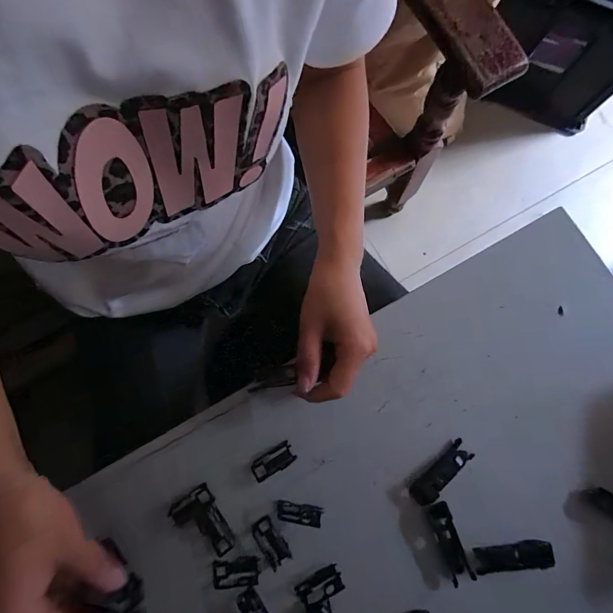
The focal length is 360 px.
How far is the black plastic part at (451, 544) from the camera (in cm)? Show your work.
Edge pixels: (441, 500), (473, 580)
Actual span ≈ 7.5 cm
Span in the image = sqrt((473 - 441)^2 + (580 - 500)^2) = 86 px
Distance = focal length * actual span / span in the image = 360 * 7.5 / 86 = 31.4 cm
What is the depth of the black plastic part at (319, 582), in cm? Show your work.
Edge pixels: (297, 596), (340, 573)
Actual span ≈ 4.2 cm
Span in the image = sqrt((340 - 297)^2 + (596 - 573)^2) = 49 px
Distance = focal length * actual span / span in the image = 360 * 4.2 / 49 = 30.9 cm
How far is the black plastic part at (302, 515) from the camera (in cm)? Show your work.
Edge pixels: (275, 509), (321, 517)
Actual span ≈ 4.1 cm
Span in the image = sqrt((321 - 275)^2 + (517 - 509)^2) = 47 px
Distance = focal length * actual span / span in the image = 360 * 4.1 / 47 = 31.4 cm
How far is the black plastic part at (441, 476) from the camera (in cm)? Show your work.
Edge pixels: (414, 500), (466, 451)
Actual span ≈ 6.5 cm
Span in the image = sqrt((466 - 414)^2 + (500 - 451)^2) = 71 px
Distance = focal length * actual span / span in the image = 360 * 6.5 / 71 = 33.0 cm
